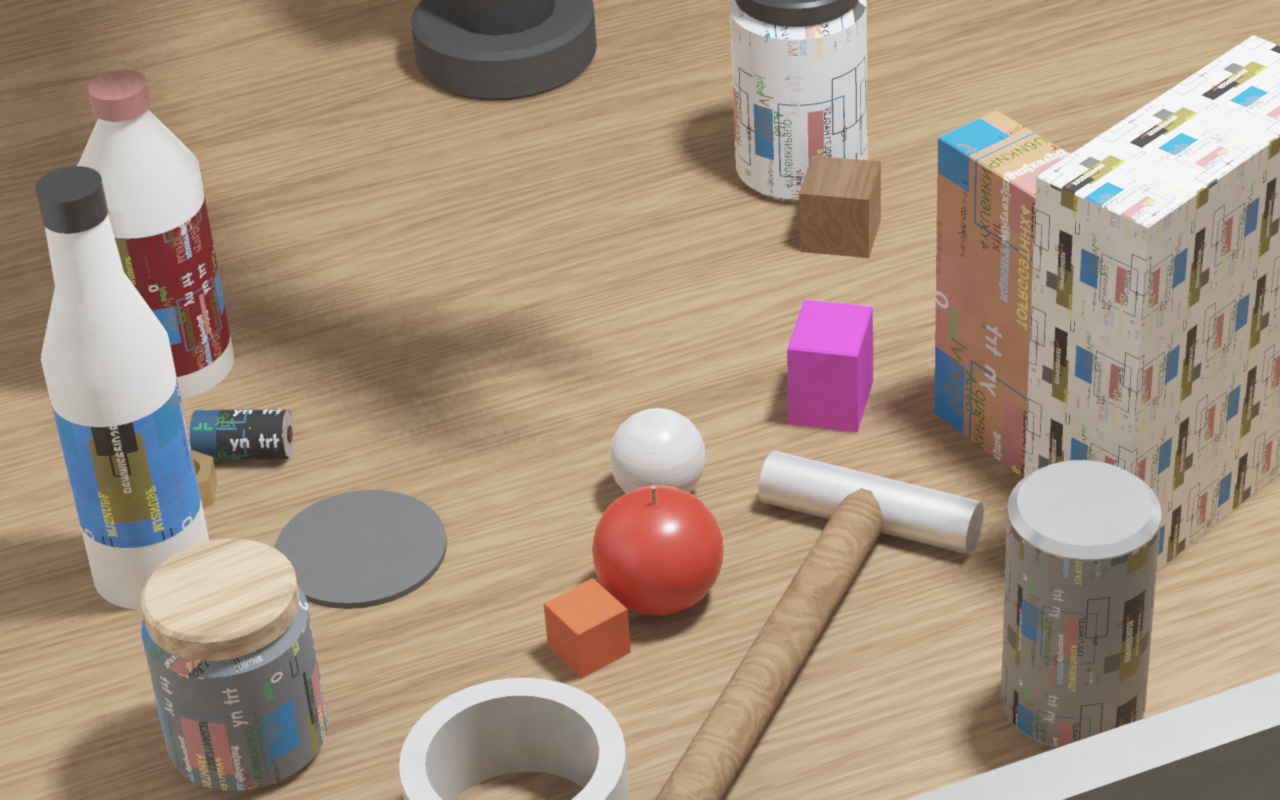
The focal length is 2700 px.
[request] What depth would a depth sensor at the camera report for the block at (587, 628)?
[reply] 1.26m
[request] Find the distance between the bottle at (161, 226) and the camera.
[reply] 1.41m
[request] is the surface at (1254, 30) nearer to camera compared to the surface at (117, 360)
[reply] no
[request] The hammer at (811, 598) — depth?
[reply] 1.28m
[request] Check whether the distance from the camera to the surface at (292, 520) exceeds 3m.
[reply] no
